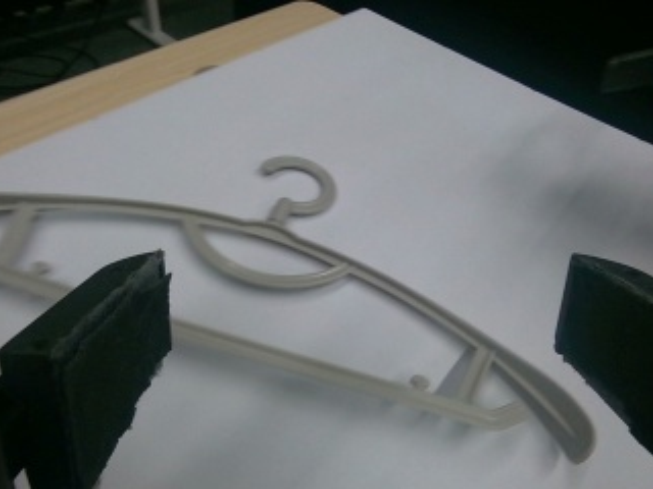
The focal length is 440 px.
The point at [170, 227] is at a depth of 0.31 m.
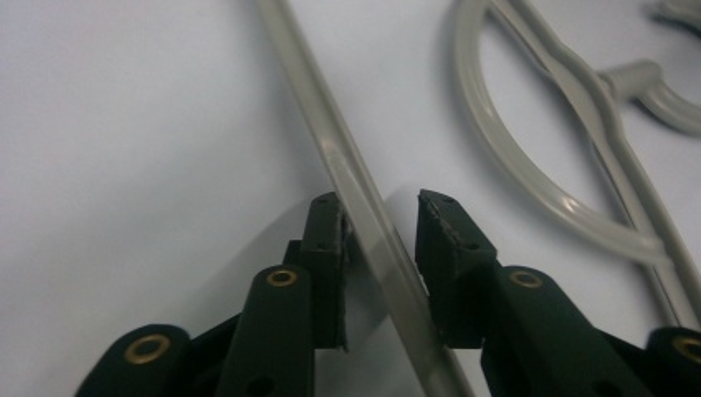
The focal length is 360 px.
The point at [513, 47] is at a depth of 0.14 m.
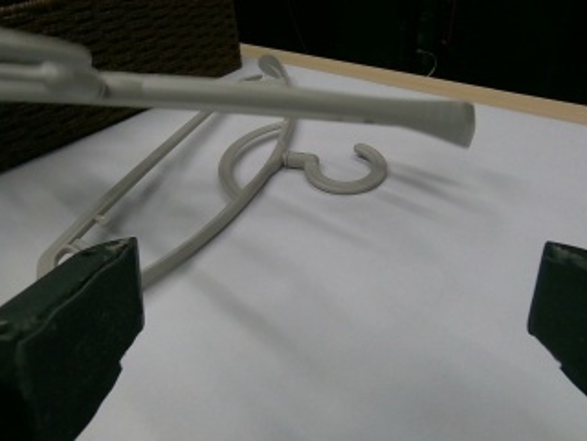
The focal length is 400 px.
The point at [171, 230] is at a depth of 0.28 m.
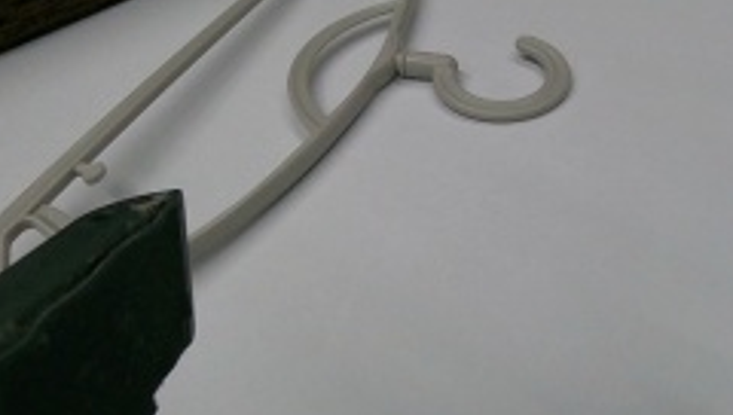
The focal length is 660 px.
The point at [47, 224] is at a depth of 0.25 m.
